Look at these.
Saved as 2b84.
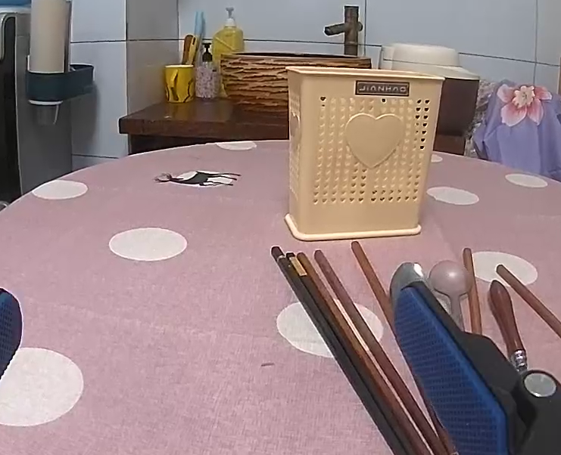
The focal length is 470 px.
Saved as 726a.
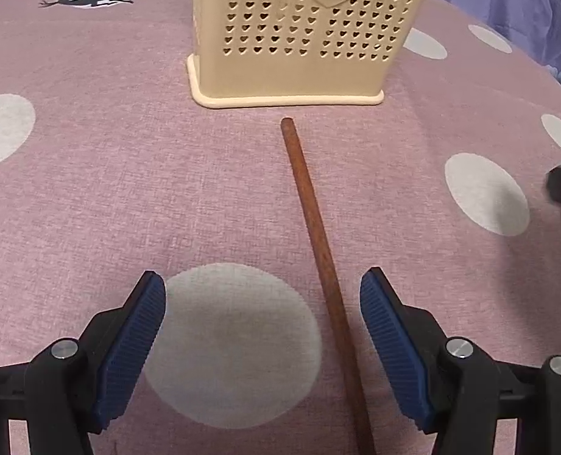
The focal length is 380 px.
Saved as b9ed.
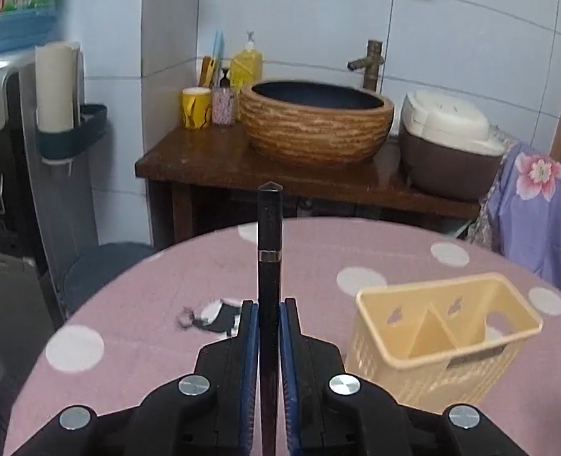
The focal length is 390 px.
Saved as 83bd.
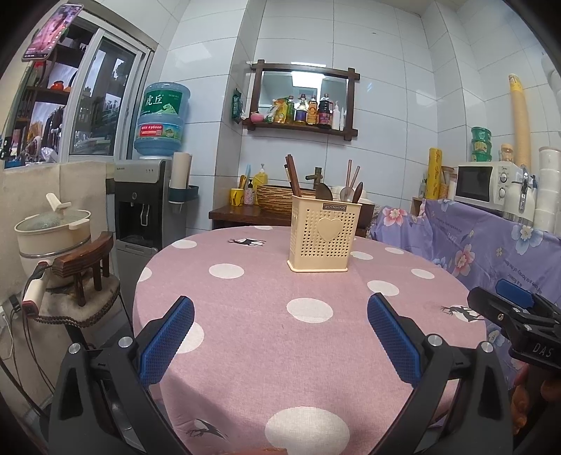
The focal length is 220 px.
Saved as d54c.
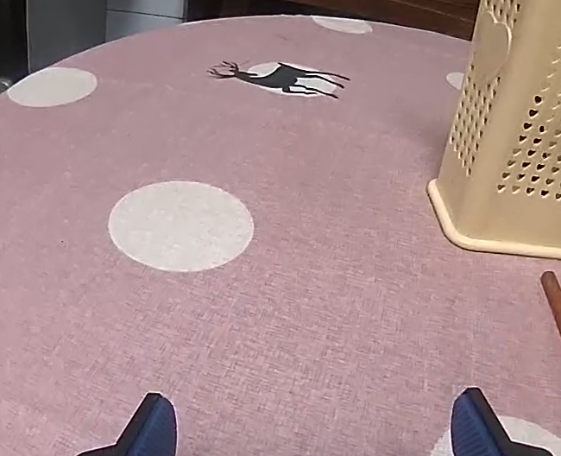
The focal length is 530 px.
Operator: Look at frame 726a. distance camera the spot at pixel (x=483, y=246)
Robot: Close to 189 millimetres.
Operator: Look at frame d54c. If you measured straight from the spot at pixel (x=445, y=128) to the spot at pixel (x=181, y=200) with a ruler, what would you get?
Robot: About 212 millimetres.
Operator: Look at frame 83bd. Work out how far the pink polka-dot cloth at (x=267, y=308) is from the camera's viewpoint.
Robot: 304 millimetres, roughly.
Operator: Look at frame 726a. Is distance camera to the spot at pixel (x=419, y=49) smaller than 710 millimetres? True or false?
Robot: True.
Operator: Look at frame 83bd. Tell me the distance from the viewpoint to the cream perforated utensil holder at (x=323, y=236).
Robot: Estimated at 433 millimetres.
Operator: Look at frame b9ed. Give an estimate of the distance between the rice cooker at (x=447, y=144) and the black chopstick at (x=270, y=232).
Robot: approx 705 millimetres
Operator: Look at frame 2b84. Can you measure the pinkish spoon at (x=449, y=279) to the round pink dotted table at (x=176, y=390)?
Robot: It comes to 219 millimetres.
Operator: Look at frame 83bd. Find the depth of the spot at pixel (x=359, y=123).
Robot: The depth is 1279 millimetres.
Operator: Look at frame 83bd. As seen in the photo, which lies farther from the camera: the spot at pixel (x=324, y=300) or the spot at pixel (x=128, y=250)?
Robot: The more distant is the spot at pixel (x=128, y=250).
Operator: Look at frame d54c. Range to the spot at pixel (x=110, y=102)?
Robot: It's roughly 348 millimetres from the lens.
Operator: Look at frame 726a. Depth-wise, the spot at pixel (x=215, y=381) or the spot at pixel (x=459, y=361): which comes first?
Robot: The nearer one is the spot at pixel (x=459, y=361).
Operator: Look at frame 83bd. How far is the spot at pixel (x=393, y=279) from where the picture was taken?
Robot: I'd say 441 millimetres.
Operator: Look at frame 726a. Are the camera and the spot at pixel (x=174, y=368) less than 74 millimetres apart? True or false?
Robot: False.
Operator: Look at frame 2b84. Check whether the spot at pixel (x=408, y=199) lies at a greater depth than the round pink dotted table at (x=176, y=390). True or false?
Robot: True.
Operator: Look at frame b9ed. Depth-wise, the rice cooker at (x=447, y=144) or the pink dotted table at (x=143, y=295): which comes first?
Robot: The pink dotted table is nearer.
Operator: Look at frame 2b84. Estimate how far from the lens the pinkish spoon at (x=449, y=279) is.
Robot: Around 346 millimetres.
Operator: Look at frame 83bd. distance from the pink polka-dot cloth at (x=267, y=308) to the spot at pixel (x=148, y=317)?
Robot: About 172 millimetres apart.
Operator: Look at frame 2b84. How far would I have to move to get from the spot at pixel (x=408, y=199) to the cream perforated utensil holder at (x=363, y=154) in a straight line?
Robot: approx 71 millimetres
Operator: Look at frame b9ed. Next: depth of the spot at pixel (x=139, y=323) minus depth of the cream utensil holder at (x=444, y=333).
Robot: by 147 millimetres
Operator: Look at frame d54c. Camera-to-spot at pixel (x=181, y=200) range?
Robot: Roughly 267 millimetres from the viewpoint.
